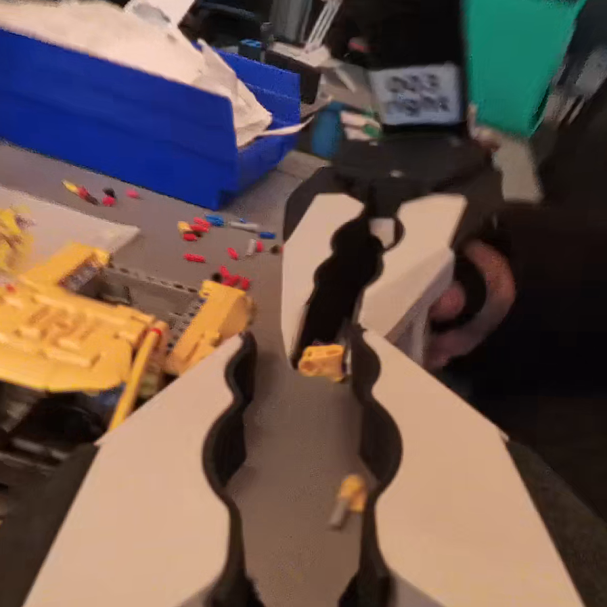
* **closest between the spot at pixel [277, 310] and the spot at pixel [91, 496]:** The spot at pixel [91, 496]
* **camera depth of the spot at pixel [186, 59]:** 569 millimeters
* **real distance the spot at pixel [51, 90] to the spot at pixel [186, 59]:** 129 millimeters
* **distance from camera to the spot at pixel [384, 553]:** 69 millimeters
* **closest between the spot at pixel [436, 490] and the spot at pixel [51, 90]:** The spot at pixel [436, 490]
